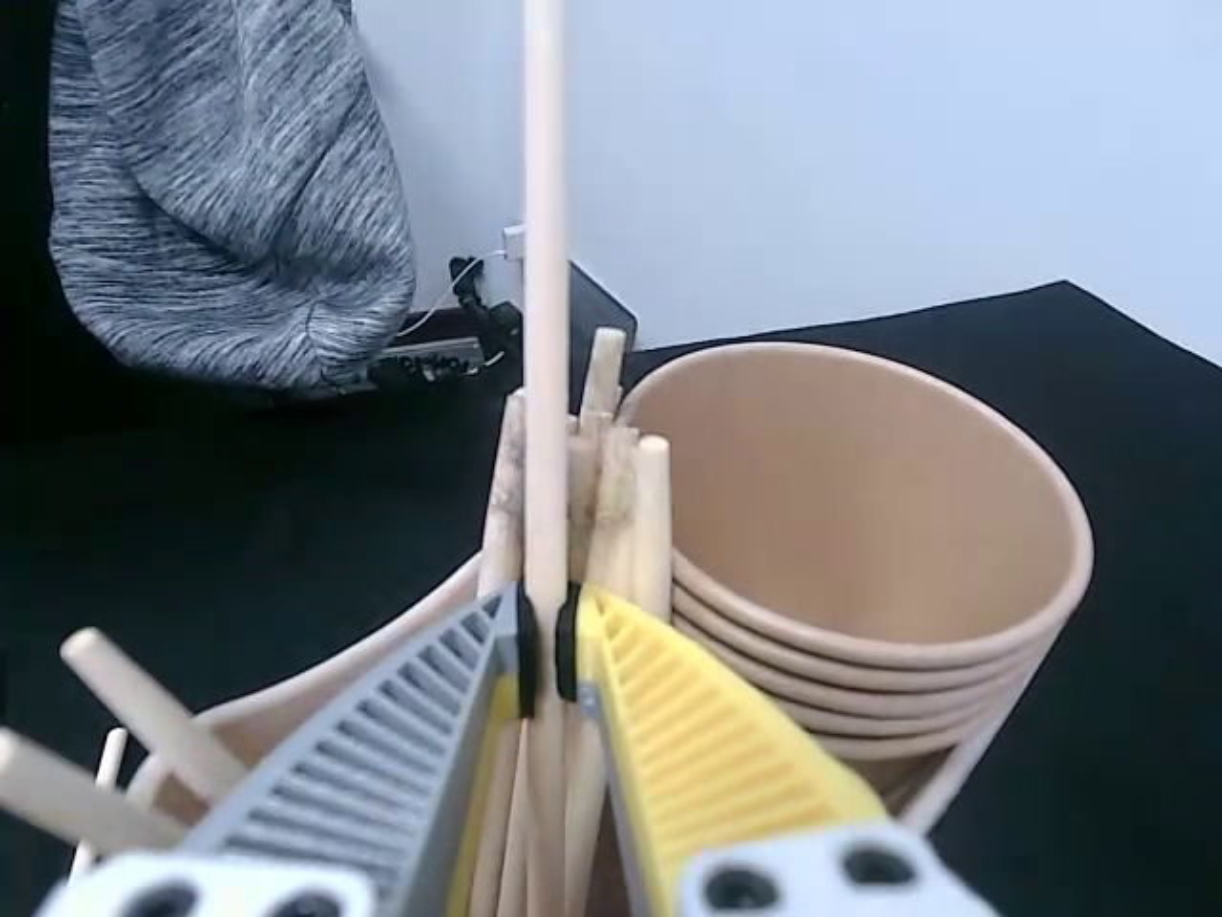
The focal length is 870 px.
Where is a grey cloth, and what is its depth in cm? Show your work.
Position in the image: (231, 239)
Edge pixels: (54, 193), (401, 193)
Size in pixels = 401 - 54 = 347 px
True size ≈ 16.3 cm
Depth = focal length × true size / size in pixels = 870 × 16.3 / 347 = 40.9 cm
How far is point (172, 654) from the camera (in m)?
0.295
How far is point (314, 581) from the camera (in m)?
0.326
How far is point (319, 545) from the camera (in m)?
0.341
